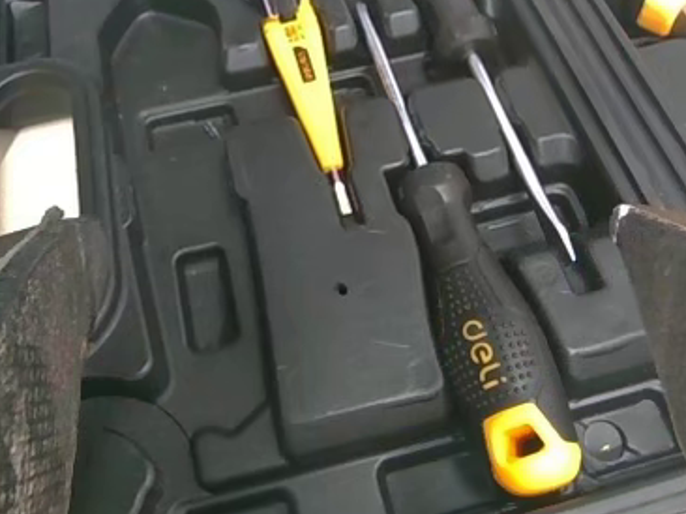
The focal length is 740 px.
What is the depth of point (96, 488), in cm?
16.5
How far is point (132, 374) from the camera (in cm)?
17.9
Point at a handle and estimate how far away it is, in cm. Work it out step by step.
Position in the image: (497, 362)
Edges: (415, 169), (553, 490)
Size in the image = √((553 - 415)² + (490 - 169)²) = 349 px
Physical size ≈ 8.5 cm
Depth = focal length · physical size / size in the image = 740 · 8.5 / 349 = 18.0 cm
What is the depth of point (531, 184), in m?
0.203
